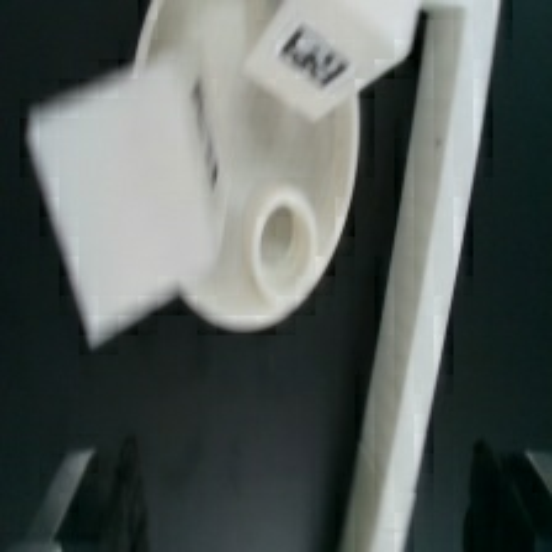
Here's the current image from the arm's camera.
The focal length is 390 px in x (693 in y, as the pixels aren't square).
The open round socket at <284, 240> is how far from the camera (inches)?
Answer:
8.0
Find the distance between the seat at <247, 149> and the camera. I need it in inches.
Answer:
7.7
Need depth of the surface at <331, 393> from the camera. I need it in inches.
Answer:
9.5
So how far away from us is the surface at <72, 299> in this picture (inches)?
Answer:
7.3
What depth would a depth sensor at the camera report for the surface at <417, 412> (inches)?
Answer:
8.8
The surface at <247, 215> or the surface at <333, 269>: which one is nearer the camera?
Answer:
surface at <247, 215>
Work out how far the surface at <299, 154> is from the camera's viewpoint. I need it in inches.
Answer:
8.0
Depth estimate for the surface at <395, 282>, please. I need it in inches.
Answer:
9.1
